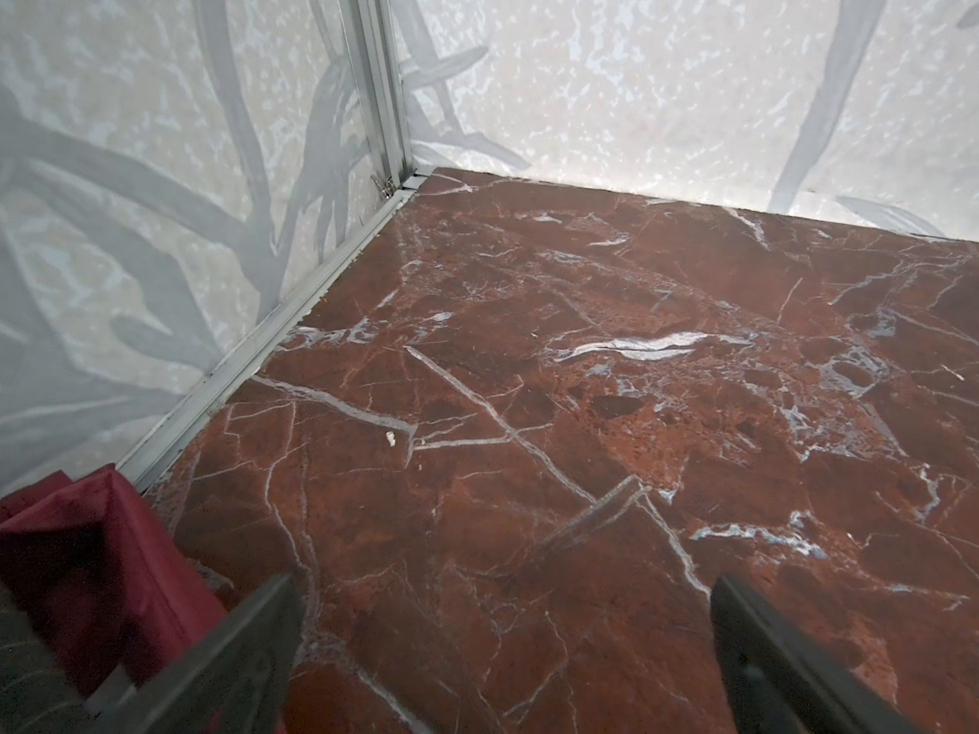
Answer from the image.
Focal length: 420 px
Input: How far does the arm still need to advance before the fingertips are even with the red cloth @ (x=98, y=557)? Tell me briefly.
Output: 4.6 centimeters ahead.
Input: Side offset from my fingertips to the red cloth @ (x=98, y=557)? Tell me briefly.
Output: It's 14.9 centimeters left.
